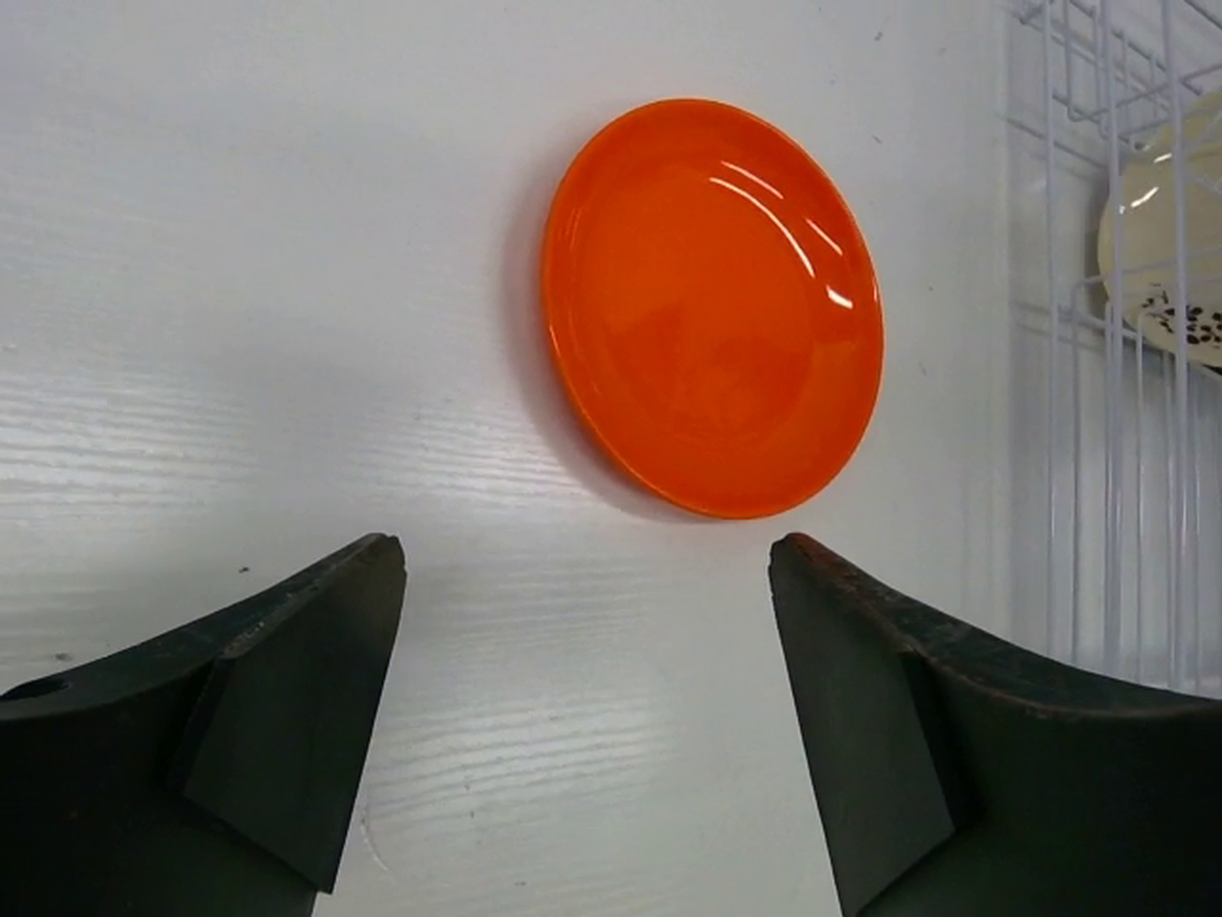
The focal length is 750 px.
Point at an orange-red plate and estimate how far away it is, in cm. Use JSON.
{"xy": [709, 306], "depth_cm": 27.3}
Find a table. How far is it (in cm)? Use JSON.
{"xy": [230, 287], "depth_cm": 19.9}
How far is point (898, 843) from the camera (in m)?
0.089
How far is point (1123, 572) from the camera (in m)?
0.407
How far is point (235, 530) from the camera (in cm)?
19.6
